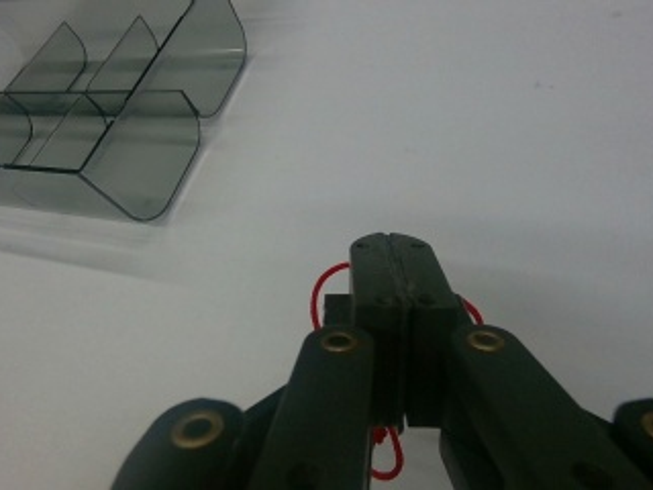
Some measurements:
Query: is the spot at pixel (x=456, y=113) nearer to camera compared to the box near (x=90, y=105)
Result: Yes
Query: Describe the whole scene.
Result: A black gripper with closed jaws and some red cord or wire reaches in from the bottom of the view over a plain white surface. At the upper left, partly out of view, is a clear, smoky-tinted plastic organizer with dividers. The rest of the surface is mostly bare.
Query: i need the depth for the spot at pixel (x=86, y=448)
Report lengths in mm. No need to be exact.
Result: 156 millimeters
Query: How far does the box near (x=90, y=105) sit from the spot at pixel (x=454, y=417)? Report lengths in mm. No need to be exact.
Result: 231 millimeters
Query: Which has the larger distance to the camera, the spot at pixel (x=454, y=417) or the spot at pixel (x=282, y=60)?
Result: The spot at pixel (x=282, y=60)
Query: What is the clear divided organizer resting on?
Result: A plain white surface.
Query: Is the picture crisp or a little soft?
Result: A little soft and grainy.
